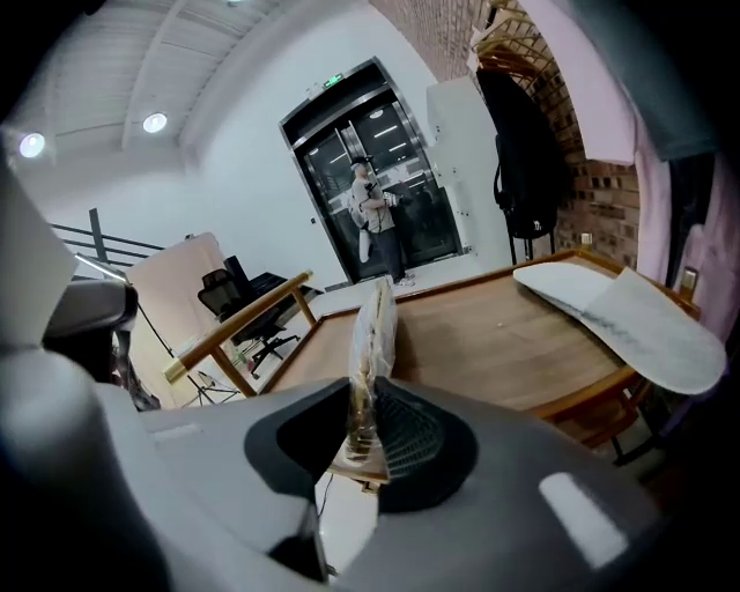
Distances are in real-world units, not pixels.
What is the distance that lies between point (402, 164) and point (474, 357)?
2780 mm

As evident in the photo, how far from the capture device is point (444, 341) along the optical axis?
0.219 m

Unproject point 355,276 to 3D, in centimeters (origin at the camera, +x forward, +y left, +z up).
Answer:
(324.5, 23.1, 27.9)

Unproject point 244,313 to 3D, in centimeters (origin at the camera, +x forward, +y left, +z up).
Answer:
(27.8, 22.3, -4.0)

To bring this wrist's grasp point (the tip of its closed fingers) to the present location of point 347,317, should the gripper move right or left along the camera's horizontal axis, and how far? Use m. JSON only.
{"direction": "left", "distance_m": 0.042}

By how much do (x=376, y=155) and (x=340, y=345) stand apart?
2839mm

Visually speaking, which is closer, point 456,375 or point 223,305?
point 456,375

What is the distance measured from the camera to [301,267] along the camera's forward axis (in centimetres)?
337.5

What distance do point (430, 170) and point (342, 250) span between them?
190.2 centimetres

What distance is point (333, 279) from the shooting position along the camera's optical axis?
3.284 meters

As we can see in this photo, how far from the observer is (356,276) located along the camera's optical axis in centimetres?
325.6

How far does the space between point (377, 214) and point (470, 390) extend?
193.2 cm

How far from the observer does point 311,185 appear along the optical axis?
8.498 feet

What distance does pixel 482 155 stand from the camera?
3.481 feet

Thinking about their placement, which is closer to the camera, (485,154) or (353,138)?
(485,154)

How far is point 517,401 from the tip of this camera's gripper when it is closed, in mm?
143

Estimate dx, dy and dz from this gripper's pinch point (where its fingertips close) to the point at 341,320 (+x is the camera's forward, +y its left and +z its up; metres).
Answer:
(0.305, 0.056, -0.016)

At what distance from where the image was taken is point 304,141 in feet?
7.234

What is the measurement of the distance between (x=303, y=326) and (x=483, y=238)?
2440 millimetres

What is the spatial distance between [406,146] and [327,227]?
175.0 centimetres

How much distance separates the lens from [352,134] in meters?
2.126

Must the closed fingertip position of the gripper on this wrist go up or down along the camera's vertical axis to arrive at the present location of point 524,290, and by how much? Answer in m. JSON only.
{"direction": "up", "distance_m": 0.055}

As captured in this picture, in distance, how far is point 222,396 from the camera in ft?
5.159

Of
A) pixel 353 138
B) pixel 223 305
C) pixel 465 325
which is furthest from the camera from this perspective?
pixel 353 138

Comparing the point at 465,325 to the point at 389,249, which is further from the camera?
the point at 389,249

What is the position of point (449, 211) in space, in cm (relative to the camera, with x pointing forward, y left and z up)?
(214.8, -111.4, 110.9)

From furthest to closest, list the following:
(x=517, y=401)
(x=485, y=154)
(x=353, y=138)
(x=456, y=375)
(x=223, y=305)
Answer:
1. (x=353, y=138)
2. (x=223, y=305)
3. (x=485, y=154)
4. (x=456, y=375)
5. (x=517, y=401)
